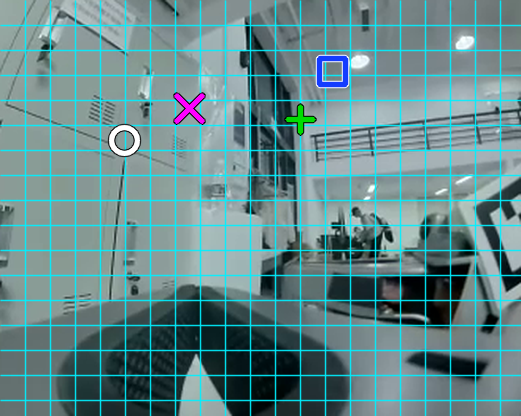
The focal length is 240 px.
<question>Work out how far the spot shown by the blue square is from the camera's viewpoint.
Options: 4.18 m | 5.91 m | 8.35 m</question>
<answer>5.91 m</answer>
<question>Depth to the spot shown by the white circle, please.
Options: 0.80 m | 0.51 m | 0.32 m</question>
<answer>0.51 m</answer>
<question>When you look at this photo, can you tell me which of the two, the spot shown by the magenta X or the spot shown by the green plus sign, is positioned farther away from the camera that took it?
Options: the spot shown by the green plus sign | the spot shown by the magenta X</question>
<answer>the spot shown by the green plus sign</answer>
